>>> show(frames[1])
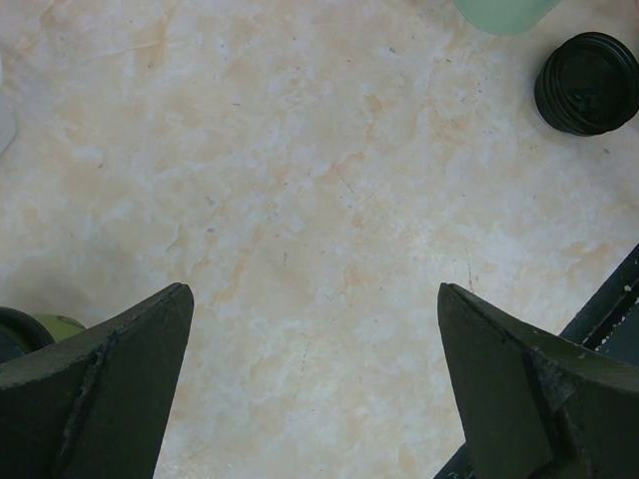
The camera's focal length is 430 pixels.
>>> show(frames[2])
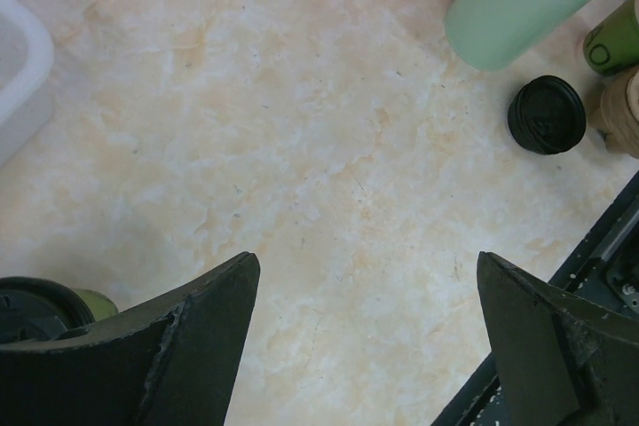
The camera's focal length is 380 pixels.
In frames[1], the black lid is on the right.
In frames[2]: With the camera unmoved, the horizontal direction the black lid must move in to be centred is left.
